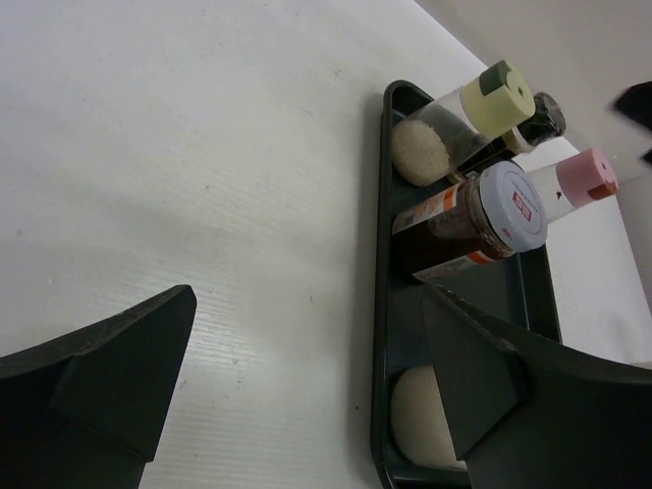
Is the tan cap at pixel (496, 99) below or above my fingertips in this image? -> In the image, the tan cap at pixel (496, 99) is above the fingertips.
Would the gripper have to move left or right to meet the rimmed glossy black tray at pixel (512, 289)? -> That's right.
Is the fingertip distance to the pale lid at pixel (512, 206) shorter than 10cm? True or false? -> false
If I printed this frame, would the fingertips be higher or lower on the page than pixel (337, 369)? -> In the frame, the fingertips appear higher than pixel (337, 369).
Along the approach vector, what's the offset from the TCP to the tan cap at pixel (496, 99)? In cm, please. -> That'd be 17.8cm.
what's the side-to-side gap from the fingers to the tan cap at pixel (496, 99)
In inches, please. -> I'd say 5.2in to the right.
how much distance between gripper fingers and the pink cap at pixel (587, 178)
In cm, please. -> 32.8cm.
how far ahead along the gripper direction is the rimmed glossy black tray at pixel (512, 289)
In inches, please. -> That'd be 5.7in.
